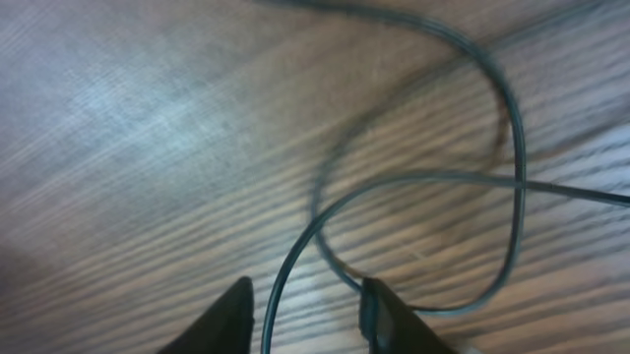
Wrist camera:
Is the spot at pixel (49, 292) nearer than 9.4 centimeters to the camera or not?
no
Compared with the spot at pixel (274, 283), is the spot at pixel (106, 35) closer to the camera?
yes
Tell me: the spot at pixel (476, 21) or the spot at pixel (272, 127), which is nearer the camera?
spot at pixel (476, 21)
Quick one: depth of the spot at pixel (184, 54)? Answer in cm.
13
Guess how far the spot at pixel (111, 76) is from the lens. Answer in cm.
14
